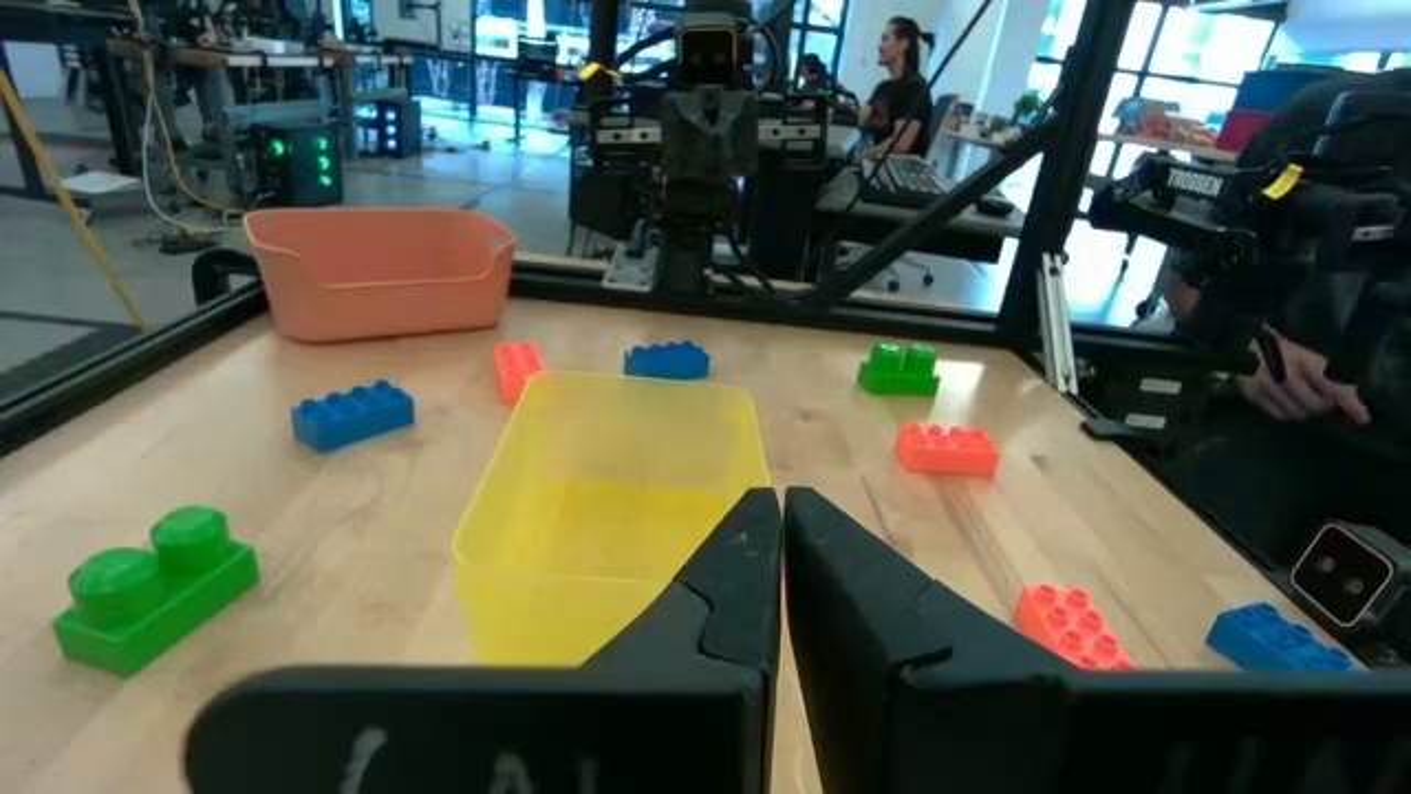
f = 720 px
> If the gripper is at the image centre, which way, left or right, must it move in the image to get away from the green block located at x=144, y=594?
right
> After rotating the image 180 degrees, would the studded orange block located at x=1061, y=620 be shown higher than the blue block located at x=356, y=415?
yes
